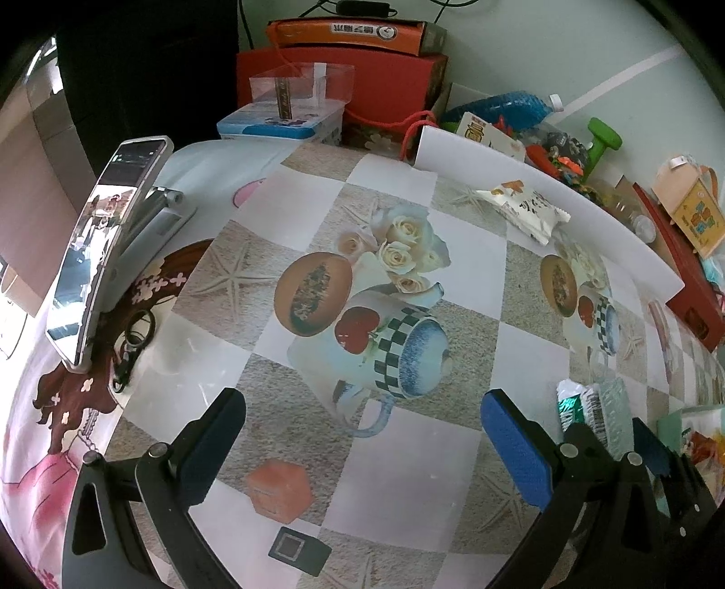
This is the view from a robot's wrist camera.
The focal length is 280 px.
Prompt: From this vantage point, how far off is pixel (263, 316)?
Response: About 14.1 centimetres

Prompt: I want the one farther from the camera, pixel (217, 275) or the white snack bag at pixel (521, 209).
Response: The white snack bag at pixel (521, 209)

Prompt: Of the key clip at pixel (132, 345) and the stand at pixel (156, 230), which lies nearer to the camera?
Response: The key clip

